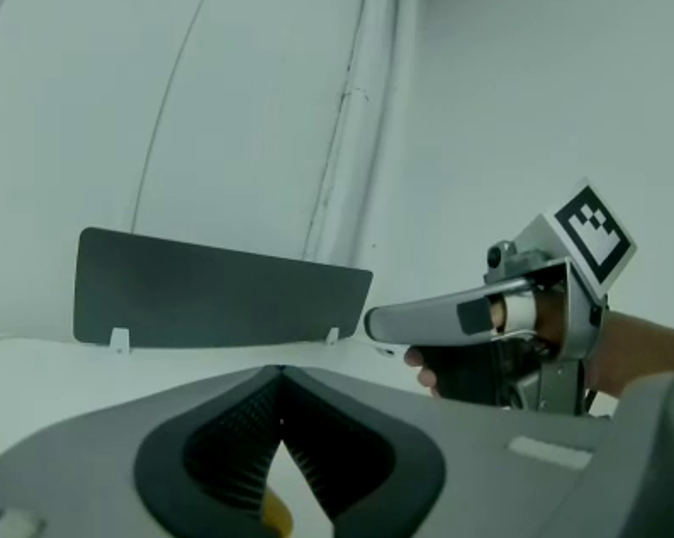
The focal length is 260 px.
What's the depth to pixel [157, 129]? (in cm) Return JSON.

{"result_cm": 42.2}

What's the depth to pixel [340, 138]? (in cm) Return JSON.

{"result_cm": 73.0}

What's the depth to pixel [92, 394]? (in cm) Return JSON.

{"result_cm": 27.6}

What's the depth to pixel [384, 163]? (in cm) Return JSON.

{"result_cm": 87.9}

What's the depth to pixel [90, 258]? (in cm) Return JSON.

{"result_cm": 31.9}

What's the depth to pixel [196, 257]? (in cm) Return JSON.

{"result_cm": 45.7}

